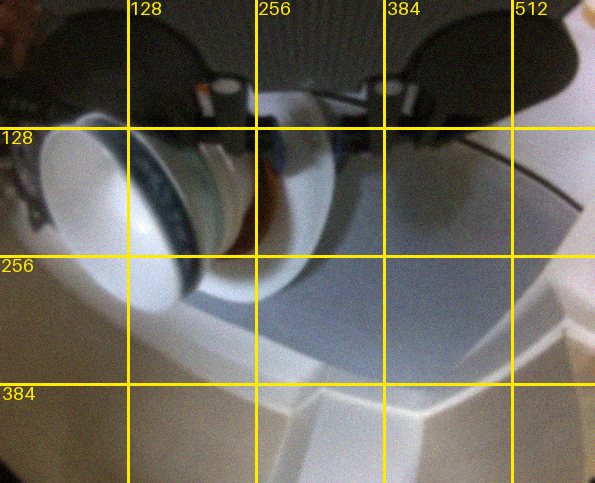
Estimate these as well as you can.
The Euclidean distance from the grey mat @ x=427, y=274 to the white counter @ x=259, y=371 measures 33.2 cm.
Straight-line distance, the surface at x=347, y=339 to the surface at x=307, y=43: 28.8 cm.
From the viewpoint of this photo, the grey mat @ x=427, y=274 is 21.3 cm away.
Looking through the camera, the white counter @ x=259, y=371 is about 41.7 cm away.
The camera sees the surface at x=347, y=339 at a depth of 28.5 cm.
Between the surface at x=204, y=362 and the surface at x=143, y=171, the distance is 40.2 cm.
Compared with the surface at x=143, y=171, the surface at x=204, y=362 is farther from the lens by 31.0 cm.
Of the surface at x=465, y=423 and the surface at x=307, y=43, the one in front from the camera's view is the surface at x=307, y=43.
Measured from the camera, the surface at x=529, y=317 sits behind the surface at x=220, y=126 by 11.1 cm.
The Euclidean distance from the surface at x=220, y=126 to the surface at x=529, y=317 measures 29.0 cm.
